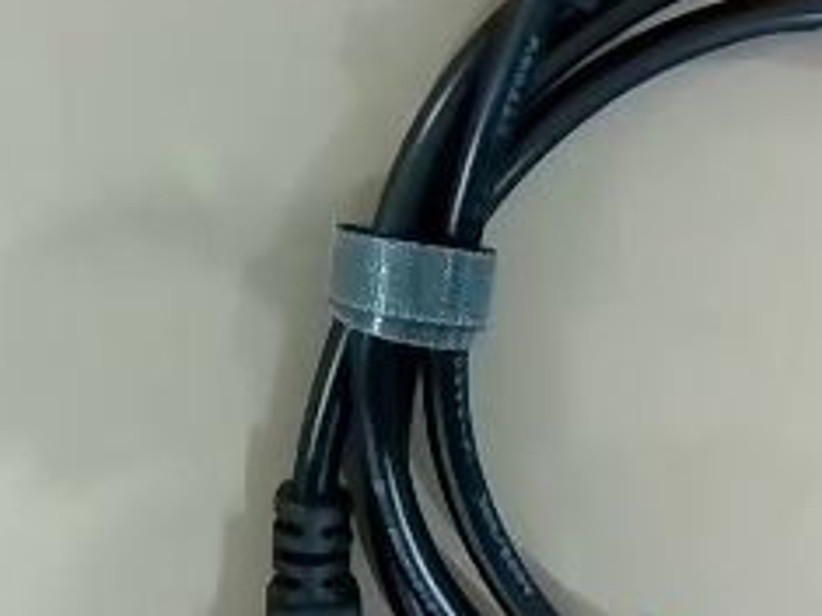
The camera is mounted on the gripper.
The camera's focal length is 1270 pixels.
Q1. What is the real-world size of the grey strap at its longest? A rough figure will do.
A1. 2 cm

